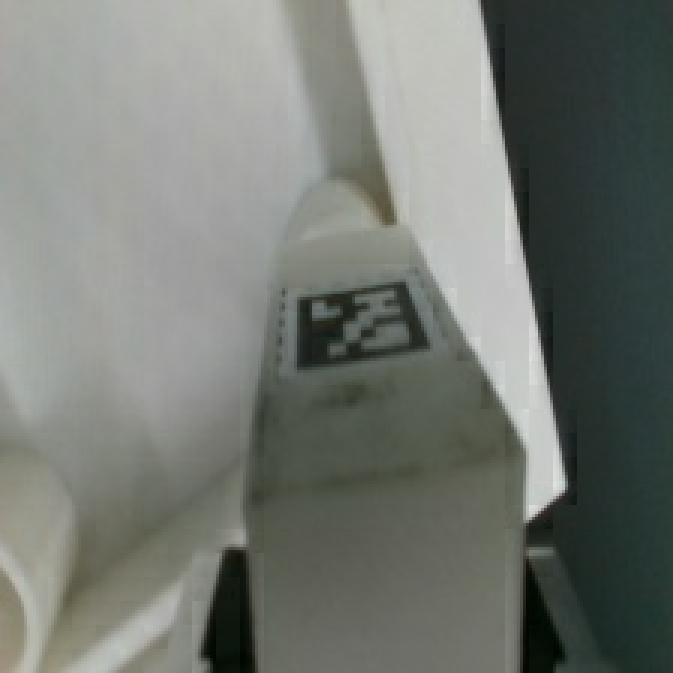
1. Which one is farther, camera-wise: the spot at pixel (x=470, y=142) or the spot at pixel (x=518, y=34)?
the spot at pixel (x=518, y=34)
2. Camera-to-spot at pixel (x=274, y=232) range? Report lengths in centimeters.
14.4 cm
3. how far the spot at pixel (x=470, y=142) from the spot at pixel (x=632, y=295)
Report lengths in centimeters.
7.8 cm
4. i need the depth for the spot at pixel (x=280, y=184)
Report lengths in centimeters.
14.2 cm
5. I want to know how far the spot at pixel (x=118, y=632) is from the camera. Report lengths in centimeters.
14.1 cm
6. Please tell me the depth of the spot at pixel (x=632, y=295) as seen from the camera. Report lengths in centimeters.
15.4 cm
7. Depth estimate for the spot at pixel (x=229, y=238), please. Report lengths in centimeters.
14.5 cm
